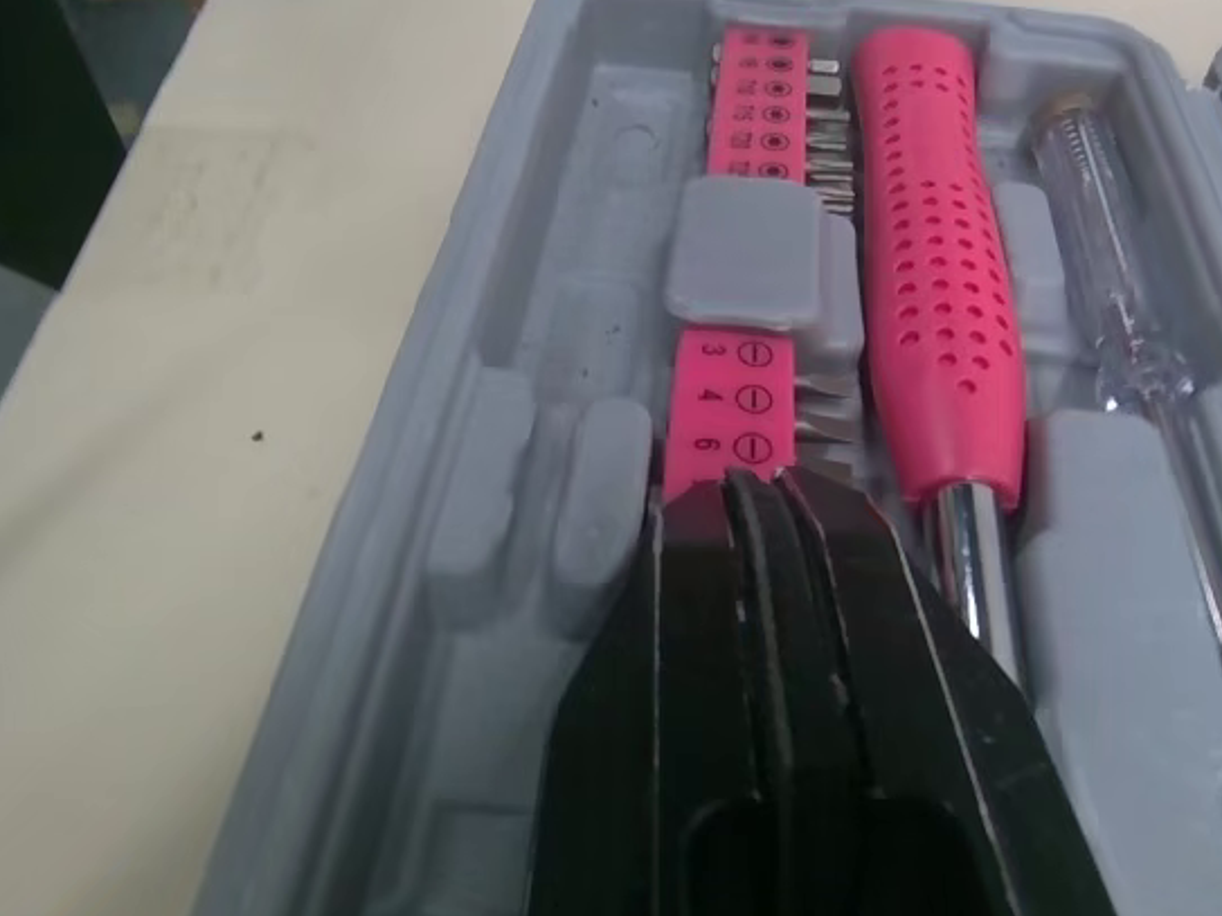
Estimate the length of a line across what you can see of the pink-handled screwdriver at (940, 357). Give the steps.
Actual size ≈ 2.0 cm
Edges: (869, 364), (1020, 351)
Size in the image = √((1020 - 869)² + (364 - 351)²) = 152 px
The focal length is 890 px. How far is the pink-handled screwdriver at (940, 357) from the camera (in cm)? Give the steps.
Distance = focal length · actual size / size in the image = 890 · 2.0 / 152 = 11.7 cm
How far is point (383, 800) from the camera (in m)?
0.09
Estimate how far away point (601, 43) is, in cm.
17.1
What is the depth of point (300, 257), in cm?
14.9
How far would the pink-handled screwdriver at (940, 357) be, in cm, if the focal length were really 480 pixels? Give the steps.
Distance = focal length · actual size / size in the image = 480 · 2.0 / 152 = 6.3 cm
